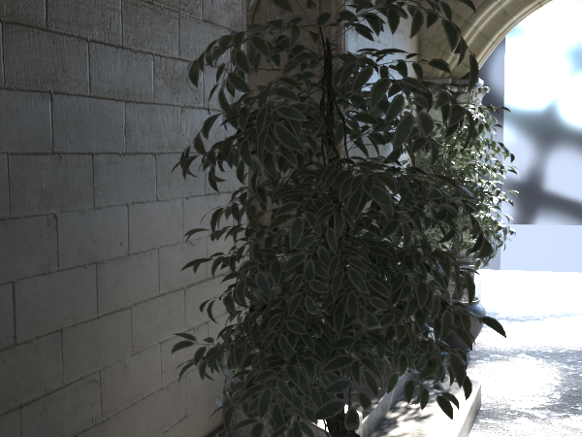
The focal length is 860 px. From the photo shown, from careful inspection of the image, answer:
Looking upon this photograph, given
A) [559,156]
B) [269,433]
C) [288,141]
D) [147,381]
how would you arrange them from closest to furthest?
1. [288,141]
2. [147,381]
3. [269,433]
4. [559,156]

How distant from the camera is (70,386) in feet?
6.62

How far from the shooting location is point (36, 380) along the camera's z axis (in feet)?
6.19

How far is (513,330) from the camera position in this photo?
19.6ft

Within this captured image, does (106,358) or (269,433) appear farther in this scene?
(269,433)

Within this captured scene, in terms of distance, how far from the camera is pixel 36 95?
6.19 feet

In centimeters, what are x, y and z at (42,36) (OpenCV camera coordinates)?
(-55, -40, 191)

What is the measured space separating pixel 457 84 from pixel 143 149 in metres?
4.30

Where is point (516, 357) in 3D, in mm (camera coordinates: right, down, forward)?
(1341, 832, 5175)

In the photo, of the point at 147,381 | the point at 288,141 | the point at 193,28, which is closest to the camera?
the point at 288,141

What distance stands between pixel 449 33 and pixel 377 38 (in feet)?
10.6

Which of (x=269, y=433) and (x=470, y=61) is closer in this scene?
(x=470, y=61)

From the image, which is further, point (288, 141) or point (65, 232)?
point (65, 232)

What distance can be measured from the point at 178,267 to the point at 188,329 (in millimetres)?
210

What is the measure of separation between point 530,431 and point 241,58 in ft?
8.65

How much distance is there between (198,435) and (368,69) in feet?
4.71

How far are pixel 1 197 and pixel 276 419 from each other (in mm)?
759

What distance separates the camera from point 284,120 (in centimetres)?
195

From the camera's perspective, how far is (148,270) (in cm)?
239

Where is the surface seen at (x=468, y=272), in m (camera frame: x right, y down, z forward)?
(0.42, 0.13, 2.07)

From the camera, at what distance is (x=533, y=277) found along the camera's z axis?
8.54 m

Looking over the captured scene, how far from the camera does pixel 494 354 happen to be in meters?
5.25

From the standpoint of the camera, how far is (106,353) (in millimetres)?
2175
